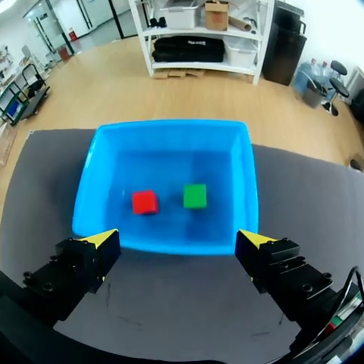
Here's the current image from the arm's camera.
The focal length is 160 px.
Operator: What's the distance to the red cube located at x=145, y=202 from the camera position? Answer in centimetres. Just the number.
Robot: 22
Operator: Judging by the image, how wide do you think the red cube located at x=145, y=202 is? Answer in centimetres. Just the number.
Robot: 4
